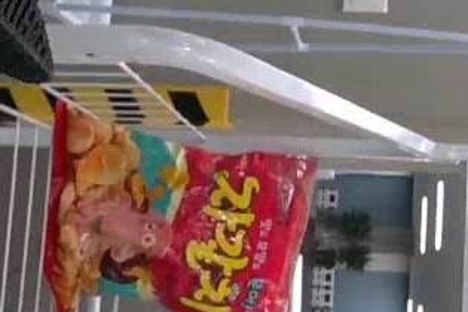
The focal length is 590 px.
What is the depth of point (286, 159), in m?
0.517
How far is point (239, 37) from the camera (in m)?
1.596
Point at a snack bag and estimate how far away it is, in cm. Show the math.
Location: (190, 228)
Opposite edges: (51, 206), (299, 246)
Span in the image = sqrt((299 - 51)**2 + (246 - 206)**2) = 251 px
Real span ~ 20.6 cm
Depth = focal length * real span / span in the image = 590 * 20.6 / 251 = 48.4 cm
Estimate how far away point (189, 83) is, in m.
1.619
